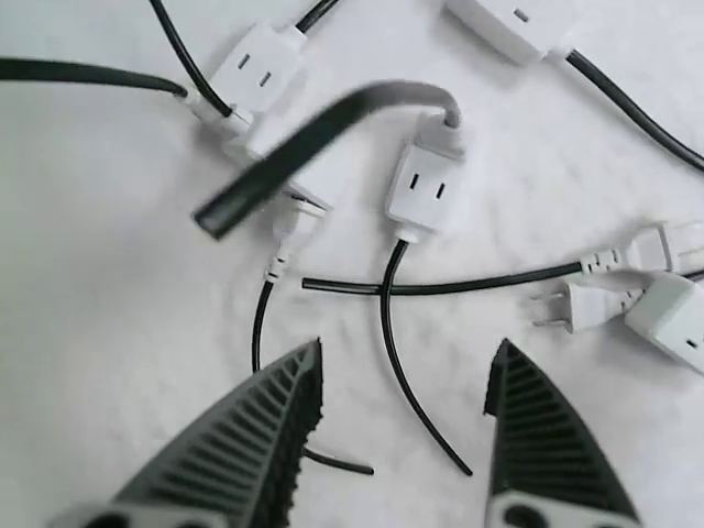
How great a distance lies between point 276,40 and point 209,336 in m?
0.14

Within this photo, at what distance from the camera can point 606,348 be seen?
0.771 ft

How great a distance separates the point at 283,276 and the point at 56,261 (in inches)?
4.51

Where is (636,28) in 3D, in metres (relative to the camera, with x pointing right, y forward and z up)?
(0.125, 0.219, 0.104)

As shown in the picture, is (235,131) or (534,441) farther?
(235,131)

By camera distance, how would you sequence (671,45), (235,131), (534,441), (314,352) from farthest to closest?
(671,45), (235,131), (314,352), (534,441)

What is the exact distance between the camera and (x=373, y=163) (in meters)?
0.23

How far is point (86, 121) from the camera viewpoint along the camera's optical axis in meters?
0.24

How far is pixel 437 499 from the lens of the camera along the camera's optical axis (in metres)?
0.25

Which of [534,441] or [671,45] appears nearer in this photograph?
[534,441]

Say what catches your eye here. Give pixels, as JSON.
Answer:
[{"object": "cord", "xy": [385, 315]}]

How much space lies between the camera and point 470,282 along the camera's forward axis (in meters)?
0.23

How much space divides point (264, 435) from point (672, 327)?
185 mm

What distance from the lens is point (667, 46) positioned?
8.64 inches

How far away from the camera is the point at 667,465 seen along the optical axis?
239 mm

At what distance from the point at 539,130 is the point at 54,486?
0.30m

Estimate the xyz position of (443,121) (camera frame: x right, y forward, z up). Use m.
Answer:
(0.038, 0.206, 0.059)

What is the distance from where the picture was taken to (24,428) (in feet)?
0.85
